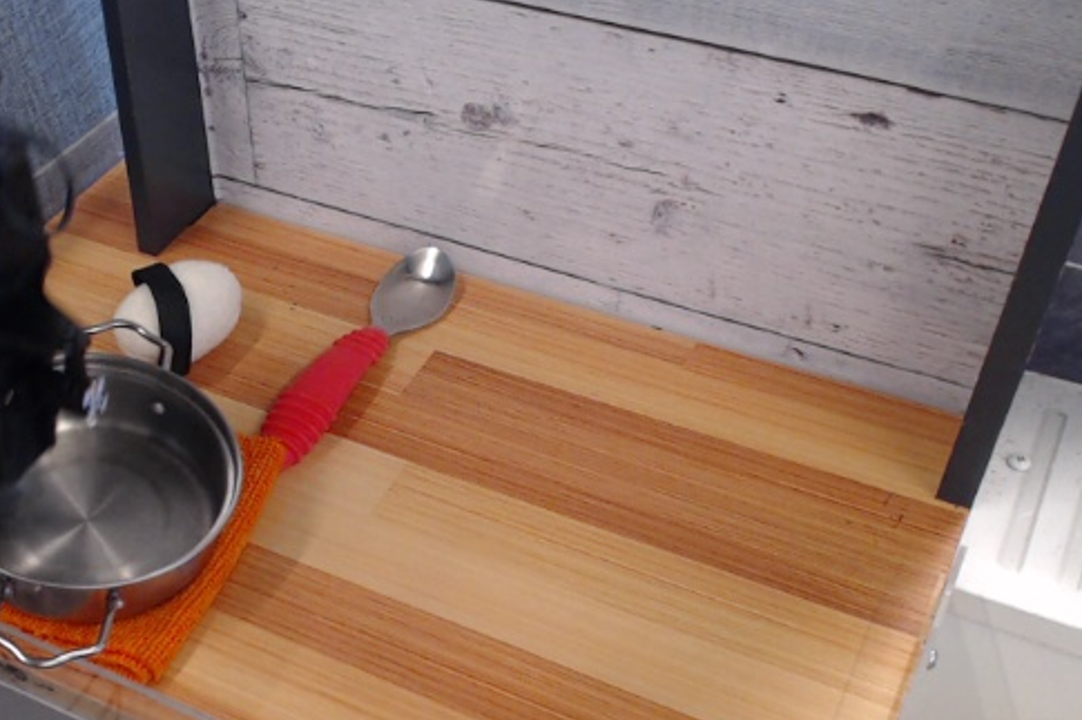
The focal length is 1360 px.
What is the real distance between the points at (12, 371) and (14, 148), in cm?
6.7
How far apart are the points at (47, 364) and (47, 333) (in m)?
0.020
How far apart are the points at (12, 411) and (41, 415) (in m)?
0.029
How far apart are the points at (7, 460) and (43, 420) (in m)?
0.023
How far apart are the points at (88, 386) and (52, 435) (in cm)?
4.9
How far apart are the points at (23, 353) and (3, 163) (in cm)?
5.7
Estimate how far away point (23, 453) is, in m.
0.450
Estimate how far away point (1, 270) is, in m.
0.417
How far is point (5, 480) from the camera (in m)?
0.446
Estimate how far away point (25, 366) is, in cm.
42.2
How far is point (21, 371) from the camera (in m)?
0.420
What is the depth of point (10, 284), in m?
0.423
